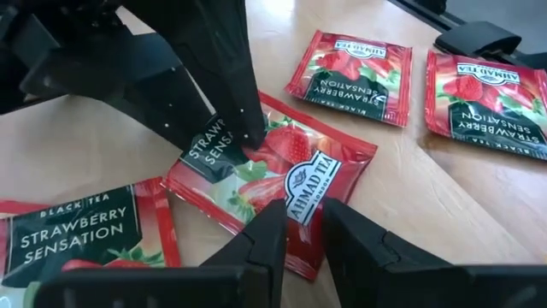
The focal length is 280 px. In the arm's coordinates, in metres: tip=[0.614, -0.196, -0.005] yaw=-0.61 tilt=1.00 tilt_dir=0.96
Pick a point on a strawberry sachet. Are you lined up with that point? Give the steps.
Strawberry sachet: at (308, 162)
Where the gripper would land, going straight down: (301, 205)
Gap right in the picture ≈ 0.004 m
Gap up in the picture ≈ 0.012 m
Picture right, in the arm's axes = (cos(yaw), sin(yaw)) = (cos(-0.61), sin(-0.61)) = (0.820, -0.573)
Picture up, in the arm's axes = (-sin(yaw), cos(yaw)) = (0.573, 0.820)
Move = gap right × picture right + gap up × picture up = 0.004 × (0.820, -0.573) + 0.012 × (0.573, 0.820) = (0.010, 0.008) m
Target = tip + move = (0.614, -0.196) + (0.010, 0.008) = (0.624, -0.188) m
Distance to move = √(0.010² + 0.008²) = 0.013 m
Lined up (within 0.02 m)? 0.013 < 0.02, so yes
